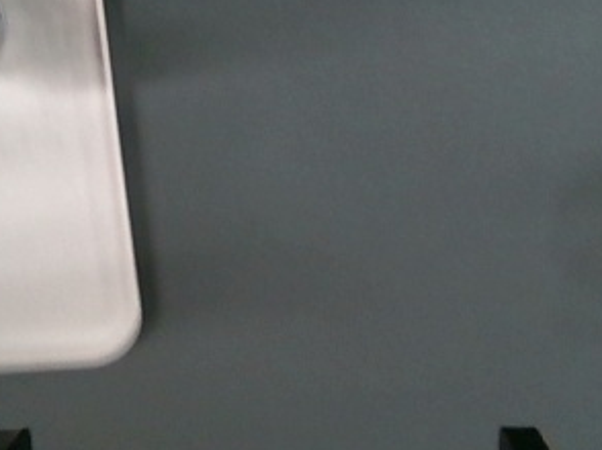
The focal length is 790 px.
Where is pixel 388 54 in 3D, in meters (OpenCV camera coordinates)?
(0.047, -0.092, 0.418)

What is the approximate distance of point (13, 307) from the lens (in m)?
0.458

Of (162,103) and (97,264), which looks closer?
(162,103)

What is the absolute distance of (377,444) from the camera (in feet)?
1.646

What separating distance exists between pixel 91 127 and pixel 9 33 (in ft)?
0.210

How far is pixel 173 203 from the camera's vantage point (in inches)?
17.40

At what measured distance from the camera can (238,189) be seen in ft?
1.445

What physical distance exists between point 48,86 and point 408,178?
202 millimetres

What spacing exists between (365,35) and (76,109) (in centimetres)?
15.9

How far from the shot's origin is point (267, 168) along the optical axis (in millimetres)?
437

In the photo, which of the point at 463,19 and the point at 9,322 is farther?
the point at 9,322

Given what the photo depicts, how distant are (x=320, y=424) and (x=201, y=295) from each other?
11.2cm

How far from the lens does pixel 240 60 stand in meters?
0.416

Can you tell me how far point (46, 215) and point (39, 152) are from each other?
1.43 inches

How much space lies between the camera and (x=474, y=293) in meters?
0.469

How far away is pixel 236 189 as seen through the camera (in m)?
0.440

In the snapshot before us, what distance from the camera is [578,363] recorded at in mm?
487

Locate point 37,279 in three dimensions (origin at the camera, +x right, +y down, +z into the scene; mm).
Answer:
(-150, 30, 453)

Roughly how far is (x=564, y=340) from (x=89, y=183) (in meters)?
0.295

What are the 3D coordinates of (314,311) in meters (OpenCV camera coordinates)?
(0.008, 0.050, 0.469)

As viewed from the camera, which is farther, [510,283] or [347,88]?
[510,283]
